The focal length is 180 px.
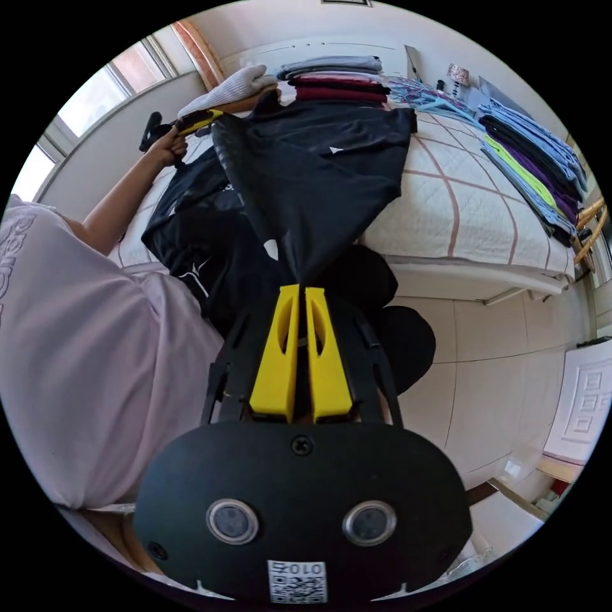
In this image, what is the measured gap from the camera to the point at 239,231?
0.29 metres

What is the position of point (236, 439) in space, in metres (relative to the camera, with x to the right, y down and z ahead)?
(-0.022, 0.039, 0.045)

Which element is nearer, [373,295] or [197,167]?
[373,295]

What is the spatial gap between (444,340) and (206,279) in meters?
0.95

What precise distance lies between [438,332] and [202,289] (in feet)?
3.06

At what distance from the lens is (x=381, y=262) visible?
26.2 centimetres

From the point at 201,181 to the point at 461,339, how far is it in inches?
45.92

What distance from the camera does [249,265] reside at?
285mm

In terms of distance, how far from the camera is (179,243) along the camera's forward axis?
1.086 ft

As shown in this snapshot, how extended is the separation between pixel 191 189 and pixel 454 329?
1.14 m

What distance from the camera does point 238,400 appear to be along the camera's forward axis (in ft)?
0.20

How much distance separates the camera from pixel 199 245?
1.048 ft

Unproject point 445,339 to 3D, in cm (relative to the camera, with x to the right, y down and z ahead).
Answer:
(66.7, 12.5, 69.8)

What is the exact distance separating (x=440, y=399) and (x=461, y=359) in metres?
0.22

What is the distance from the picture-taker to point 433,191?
9.27 inches

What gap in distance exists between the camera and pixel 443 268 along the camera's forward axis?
0.30 m

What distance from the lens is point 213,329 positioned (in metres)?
0.25

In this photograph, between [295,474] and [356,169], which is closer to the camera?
[295,474]

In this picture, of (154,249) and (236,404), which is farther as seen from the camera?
(154,249)

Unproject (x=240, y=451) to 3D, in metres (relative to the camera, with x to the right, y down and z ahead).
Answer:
(-0.020, 0.041, 0.042)

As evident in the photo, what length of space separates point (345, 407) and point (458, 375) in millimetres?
967

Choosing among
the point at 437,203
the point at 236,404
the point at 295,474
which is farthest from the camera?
the point at 437,203

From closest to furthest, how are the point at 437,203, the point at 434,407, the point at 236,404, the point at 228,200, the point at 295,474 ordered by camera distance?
the point at 295,474 < the point at 236,404 < the point at 437,203 < the point at 228,200 < the point at 434,407
